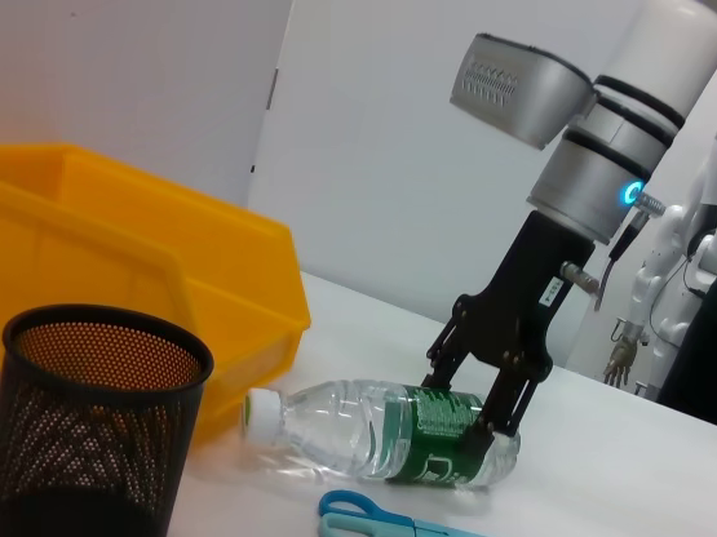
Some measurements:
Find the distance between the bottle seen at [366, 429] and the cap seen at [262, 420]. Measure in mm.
roughly 63 millimeters
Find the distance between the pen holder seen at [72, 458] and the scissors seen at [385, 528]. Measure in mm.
roughly 188 millimeters
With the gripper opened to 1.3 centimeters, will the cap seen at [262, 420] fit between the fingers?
no
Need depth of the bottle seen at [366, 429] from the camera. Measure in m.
The bottle seen at [366, 429] sits about 0.477 meters away.
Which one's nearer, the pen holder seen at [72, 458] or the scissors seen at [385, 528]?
Closer: the pen holder
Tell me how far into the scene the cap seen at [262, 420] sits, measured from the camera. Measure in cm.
Maybe 45.8 centimeters.
